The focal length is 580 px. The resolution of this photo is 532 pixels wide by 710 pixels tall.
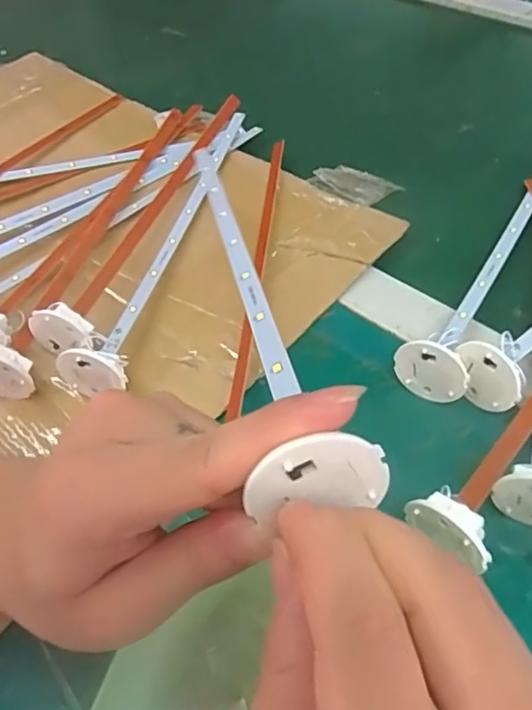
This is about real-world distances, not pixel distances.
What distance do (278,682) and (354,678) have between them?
1.31 inches

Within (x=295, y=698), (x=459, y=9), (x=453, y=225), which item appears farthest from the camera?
(x=459, y=9)

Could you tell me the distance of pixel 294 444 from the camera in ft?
0.480

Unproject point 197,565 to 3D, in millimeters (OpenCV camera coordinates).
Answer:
(-19, 59, 171)

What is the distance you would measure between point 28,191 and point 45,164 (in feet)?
0.096

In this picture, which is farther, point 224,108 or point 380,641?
point 224,108

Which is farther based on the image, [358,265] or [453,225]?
[453,225]

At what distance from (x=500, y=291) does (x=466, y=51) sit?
1.312 feet

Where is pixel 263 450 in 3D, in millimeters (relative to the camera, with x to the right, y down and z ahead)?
(0, 23, 148)

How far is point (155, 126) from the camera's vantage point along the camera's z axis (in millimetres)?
483

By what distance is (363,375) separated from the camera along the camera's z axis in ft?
1.071

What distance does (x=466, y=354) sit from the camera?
0.299m

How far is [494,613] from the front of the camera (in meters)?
0.121

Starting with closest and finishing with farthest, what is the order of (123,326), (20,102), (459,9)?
(123,326)
(20,102)
(459,9)

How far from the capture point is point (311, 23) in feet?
2.223

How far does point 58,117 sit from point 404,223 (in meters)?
0.329

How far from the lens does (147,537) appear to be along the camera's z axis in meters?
0.182

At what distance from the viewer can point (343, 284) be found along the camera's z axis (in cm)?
36.6

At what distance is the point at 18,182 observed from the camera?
0.456 meters

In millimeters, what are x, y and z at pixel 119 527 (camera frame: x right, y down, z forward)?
(-39, 45, 159)

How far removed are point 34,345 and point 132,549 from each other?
0.210 m

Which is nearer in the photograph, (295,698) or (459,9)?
(295,698)

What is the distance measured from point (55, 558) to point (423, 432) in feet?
0.659
